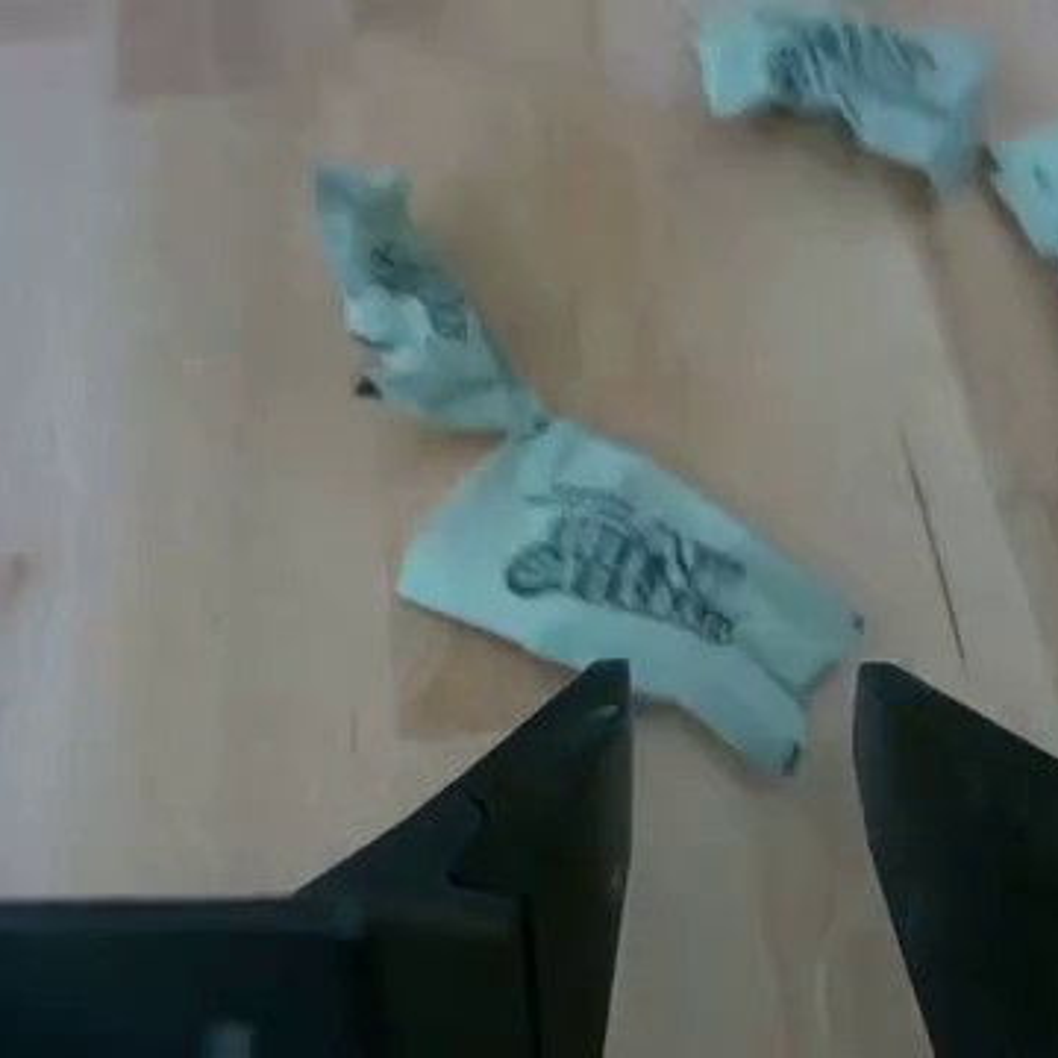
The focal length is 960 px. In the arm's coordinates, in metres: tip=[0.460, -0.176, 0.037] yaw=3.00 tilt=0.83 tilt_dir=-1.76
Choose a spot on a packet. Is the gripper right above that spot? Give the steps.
Packet: at (812, 63)
Going straight down, the gripper lands at: (734, 738)
Error right in the picture ≈ 0.016 m
Error up in the picture ≈ 0.113 m
Picture right, in the arm's axes = (cos(yaw), sin(yaw)) = (cos(3.00), sin(3.00)) = (-0.990, 0.141)
Picture up, in the arm's axes = (-sin(yaw), cos(yaw)) = (-0.141, -0.990)
Move = error right · picture right + error up · picture up = 0.016 · (-0.990, 0.141) + 0.113 · (-0.141, -0.990) = (-0.032, -0.110) m
New position = tip + move = (0.460, -0.176) + (-0.032, -0.110) = (0.428, -0.286) m
Distance to move = √((-0.032)² + (-0.110)²) = 0.115 m
Lined up (within 0.02 m)? 0.115 ≥ 0.02, so no
